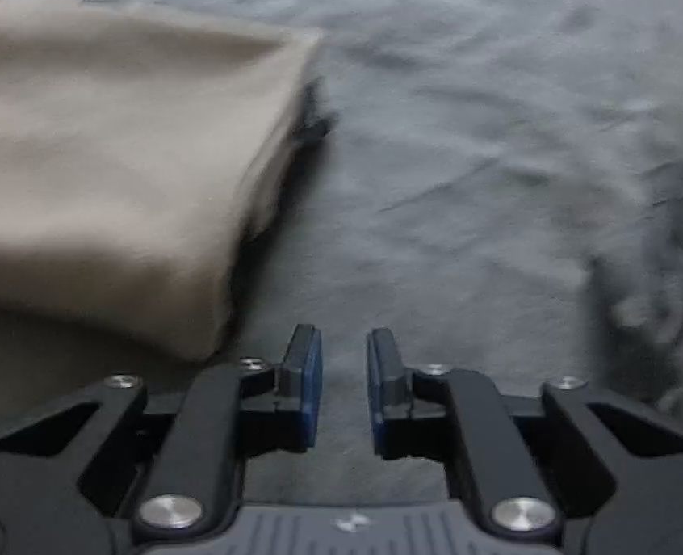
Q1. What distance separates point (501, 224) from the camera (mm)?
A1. Around 235 mm.

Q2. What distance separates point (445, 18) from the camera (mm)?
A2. Around 319 mm.

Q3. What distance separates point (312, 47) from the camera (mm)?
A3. Around 227 mm.

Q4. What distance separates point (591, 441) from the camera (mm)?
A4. Around 71 mm.

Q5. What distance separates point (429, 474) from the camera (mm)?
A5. Around 172 mm.

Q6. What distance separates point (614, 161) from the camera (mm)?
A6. Around 269 mm.

